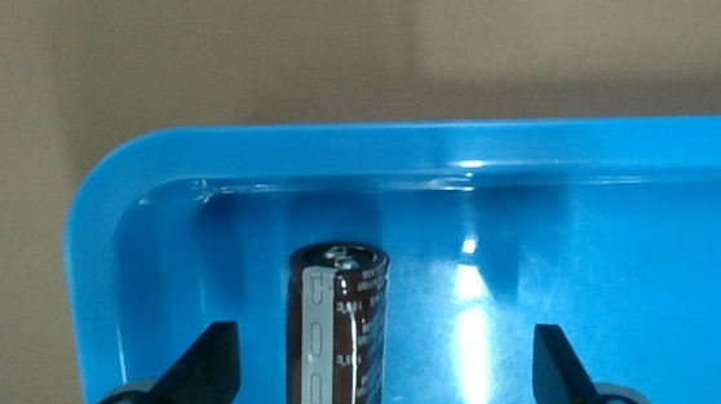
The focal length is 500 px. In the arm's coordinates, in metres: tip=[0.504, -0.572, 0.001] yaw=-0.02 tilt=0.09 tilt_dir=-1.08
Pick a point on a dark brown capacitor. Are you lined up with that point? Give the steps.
Dark brown capacitor: pixel (339, 354)
Spot straight below the gripper: (386, 353)
Gap right in the image ~ -0.013 m
Gap up in the image ~ 0.011 m
Image right, in the arm's axes = (cos(yaw), sin(yaw)) = (cos(-0.02), sin(-0.02)) = (1.000, -0.020)
Image up, in the arm's axes = (-sin(yaw), cos(yaw)) = (0.020, 1.000)
Move = gap right * image right + gap up * image up = -0.013 * (1.000, -0.020) + 0.011 * (0.020, 1.000) = (-0.013, 0.011) m
New position = tip + move = (0.504, -0.572) + (-0.013, 0.011) = (0.491, -0.561) m
Length of the move = sqrt((-0.013)**2 + 0.011**2) = 0.017 m
Lined up (within 0.02 m)? 0.017 < 0.02, so yes
